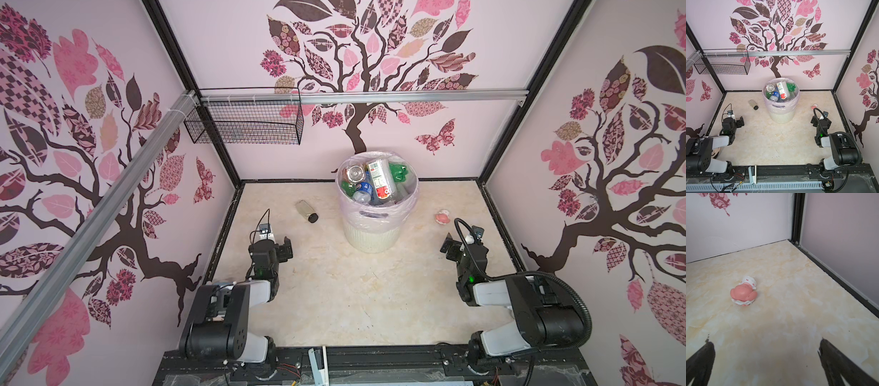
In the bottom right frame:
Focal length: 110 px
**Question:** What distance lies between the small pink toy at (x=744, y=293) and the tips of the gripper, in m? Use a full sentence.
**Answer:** Measured from the fingertips, the small pink toy at (x=744, y=293) is 0.147 m away.

